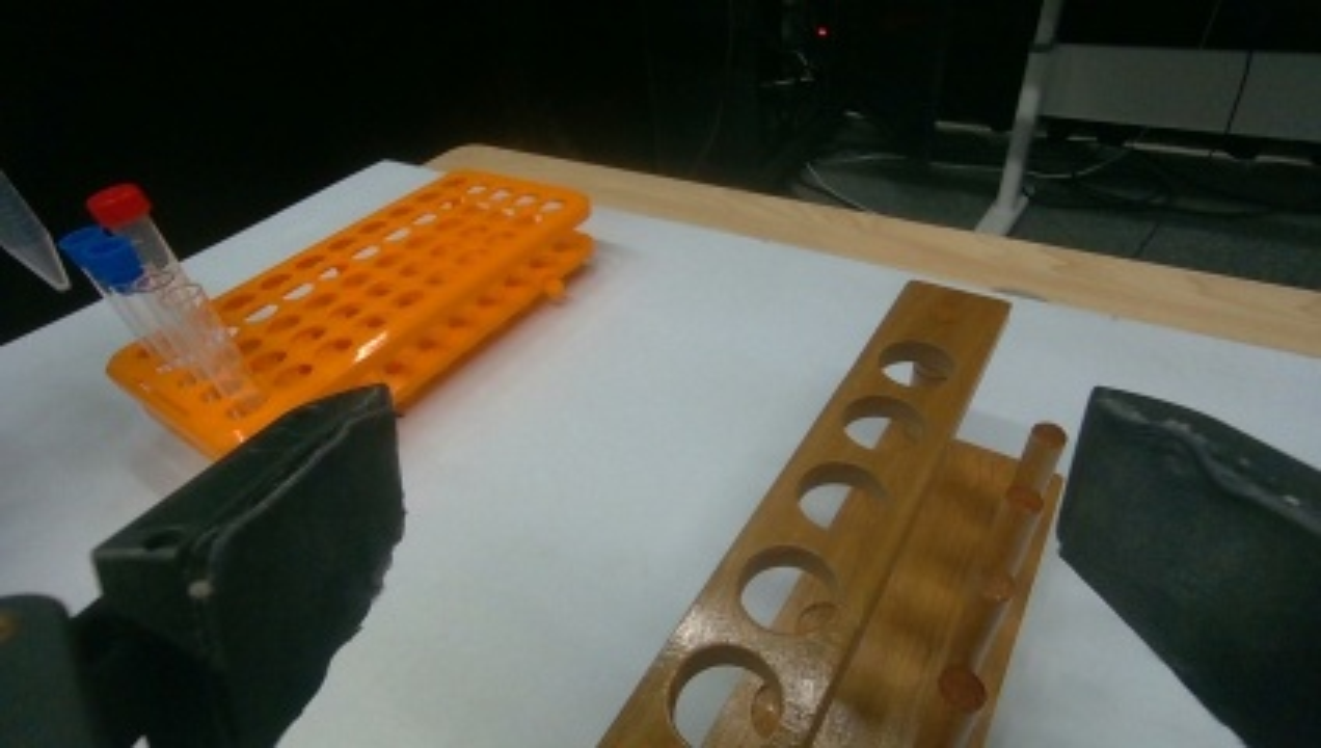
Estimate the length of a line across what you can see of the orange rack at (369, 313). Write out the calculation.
True size ≈ 23.8 cm
Edges: (172, 427), (586, 205)
Size in pixels = √((586 - 172)² + (427 - 205)²) = 470 px
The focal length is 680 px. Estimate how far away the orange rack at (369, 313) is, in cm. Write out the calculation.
Distance = focal length × true size / size in pixels = 680 × 23.8 / 470 = 34.4 cm
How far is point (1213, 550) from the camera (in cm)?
6.7
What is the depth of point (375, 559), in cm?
7.8
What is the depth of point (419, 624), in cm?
25.3
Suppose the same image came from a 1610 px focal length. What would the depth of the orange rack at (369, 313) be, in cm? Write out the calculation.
Distance = focal length × true size / size in pixels = 1610 × 23.8 / 470 = 81.5 cm
